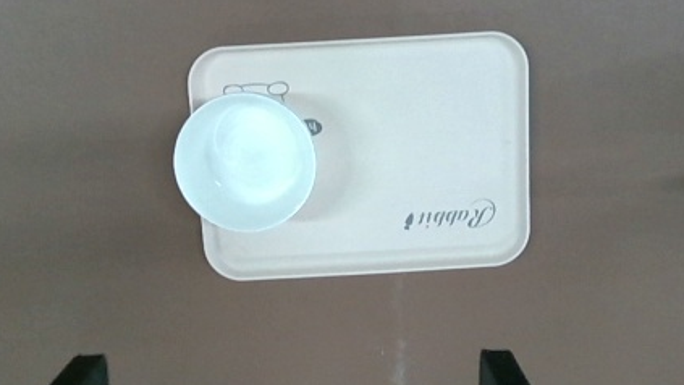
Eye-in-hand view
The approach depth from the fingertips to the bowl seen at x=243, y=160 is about 40.4 cm.
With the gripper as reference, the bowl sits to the left.
